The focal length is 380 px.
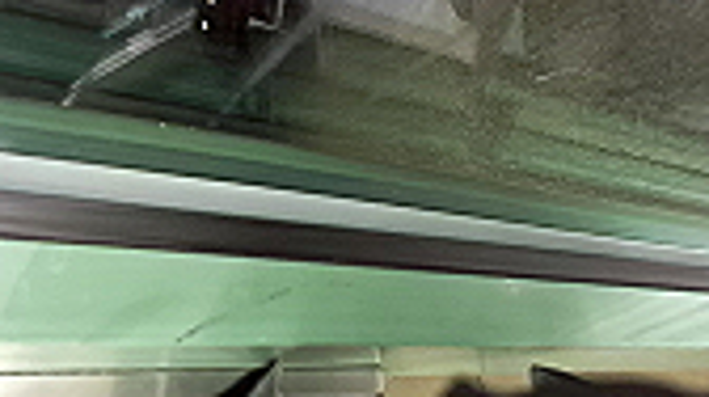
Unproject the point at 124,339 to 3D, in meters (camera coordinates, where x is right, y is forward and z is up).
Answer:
(-0.098, 0.162, -0.061)

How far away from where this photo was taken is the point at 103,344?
0.526 feet

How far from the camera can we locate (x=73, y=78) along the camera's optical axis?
0.474 ft

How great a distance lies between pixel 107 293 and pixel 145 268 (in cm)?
1.7

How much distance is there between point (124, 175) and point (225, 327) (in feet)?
0.259

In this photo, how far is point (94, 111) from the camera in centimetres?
14.8

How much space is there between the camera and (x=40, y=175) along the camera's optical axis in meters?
0.150

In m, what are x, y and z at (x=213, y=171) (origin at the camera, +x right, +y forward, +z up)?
(-0.062, 0.169, 0.012)

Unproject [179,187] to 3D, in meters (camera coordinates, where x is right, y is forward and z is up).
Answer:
(-0.077, 0.168, 0.005)

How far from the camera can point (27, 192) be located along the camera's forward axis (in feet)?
0.495

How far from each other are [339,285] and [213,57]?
114 mm

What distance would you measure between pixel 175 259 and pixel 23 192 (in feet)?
0.207

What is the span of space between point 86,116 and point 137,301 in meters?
0.078

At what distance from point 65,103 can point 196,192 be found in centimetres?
5.8

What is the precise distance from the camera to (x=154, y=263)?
161 millimetres

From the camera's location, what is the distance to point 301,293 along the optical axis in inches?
6.97

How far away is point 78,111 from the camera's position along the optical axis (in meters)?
0.146

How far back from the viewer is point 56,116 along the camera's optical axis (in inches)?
5.65
